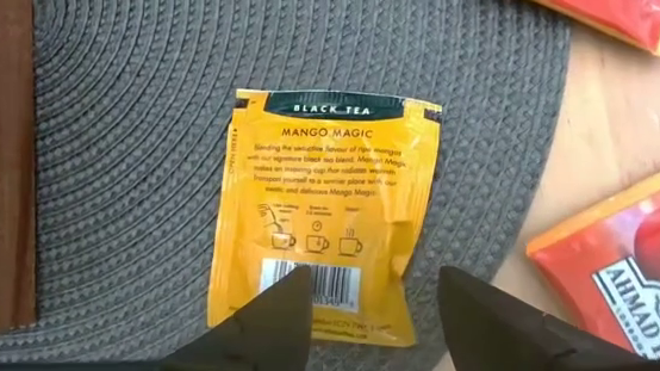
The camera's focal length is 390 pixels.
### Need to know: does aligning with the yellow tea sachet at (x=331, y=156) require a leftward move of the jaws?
Yes.

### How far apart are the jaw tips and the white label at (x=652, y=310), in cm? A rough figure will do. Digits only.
7

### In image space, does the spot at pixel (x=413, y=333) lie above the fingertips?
No.

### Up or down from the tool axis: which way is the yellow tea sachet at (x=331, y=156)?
up

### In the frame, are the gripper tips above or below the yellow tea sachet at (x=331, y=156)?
Below.

